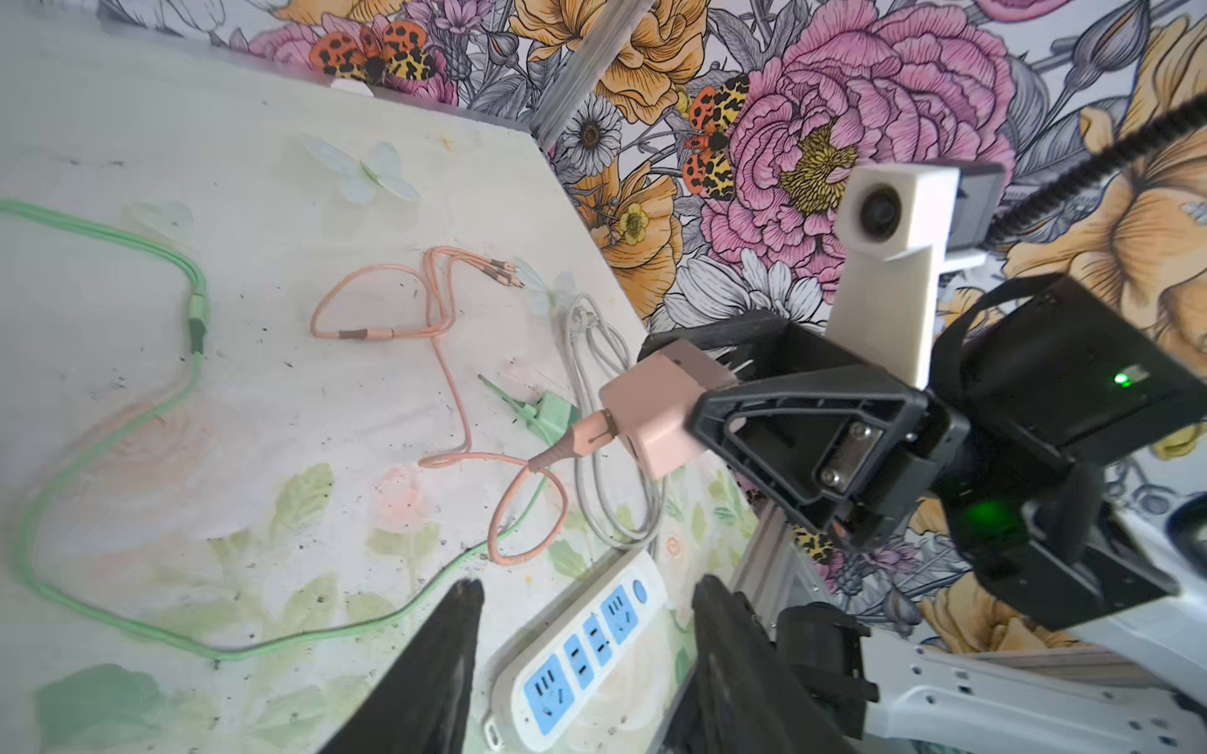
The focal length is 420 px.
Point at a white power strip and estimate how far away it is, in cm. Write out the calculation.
Pixel: (551, 679)
Edge pixels: (546, 630), (603, 679)
Span in pixels = √((603 − 546)² + (679 − 630)²) = 75 px
True span ≈ 5.9 cm
Distance = focal length × true span / span in pixels = 420 × 5.9 / 75 = 33.0 cm
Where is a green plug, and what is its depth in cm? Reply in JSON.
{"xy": [547, 417], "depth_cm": 43.0}
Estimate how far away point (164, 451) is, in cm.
25.5
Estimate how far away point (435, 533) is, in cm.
33.4
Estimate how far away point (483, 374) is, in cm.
43.6
